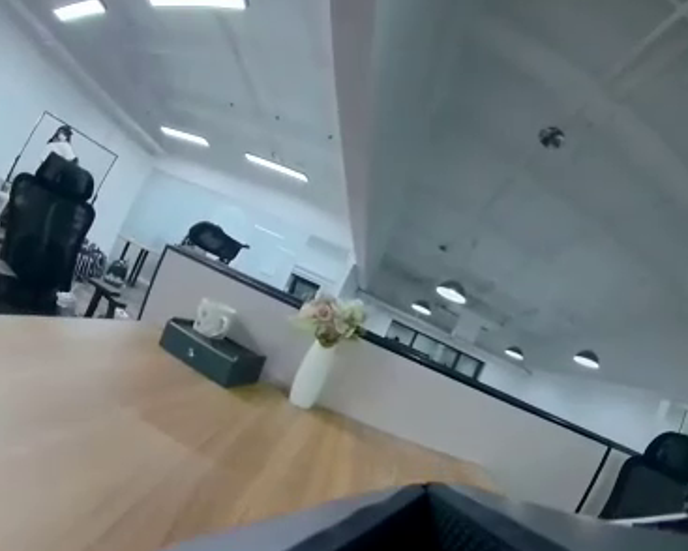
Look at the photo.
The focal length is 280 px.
the point at column 448, row 152 range from camera (centimeters)	323
the point at column 265, row 431 depth from viewpoint (centimeters)	48
estimated 3D distance, the point at column 448, row 152 to the point at column 347, row 177 (centimeters)	155
measured depth of the point at column 347, row 177 (centimeters)	246
Distance (the point at column 265, row 431, the point at column 432, row 297) (centimeters)	623
